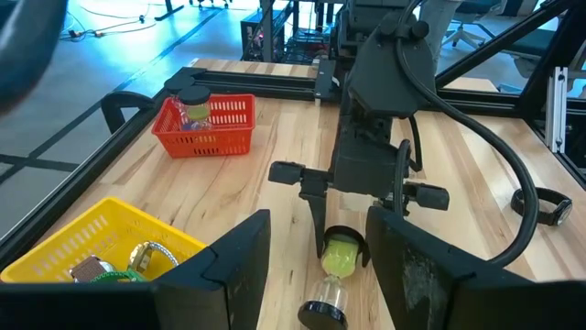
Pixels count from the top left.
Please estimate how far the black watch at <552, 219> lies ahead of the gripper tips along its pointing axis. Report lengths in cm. About 23.1 cm, forward only.
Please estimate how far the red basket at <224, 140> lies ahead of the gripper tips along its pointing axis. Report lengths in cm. About 34.9 cm, forward only.
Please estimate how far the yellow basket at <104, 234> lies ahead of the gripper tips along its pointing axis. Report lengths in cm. About 19.2 cm, forward only.
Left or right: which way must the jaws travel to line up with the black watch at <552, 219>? Right, no doubt.
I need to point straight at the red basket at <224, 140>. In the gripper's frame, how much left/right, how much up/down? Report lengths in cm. It's 12.0 cm left and 6.2 cm down.
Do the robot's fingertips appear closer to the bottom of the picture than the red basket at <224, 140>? Yep.
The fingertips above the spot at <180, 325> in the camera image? Yep.
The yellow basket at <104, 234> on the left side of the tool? Yep
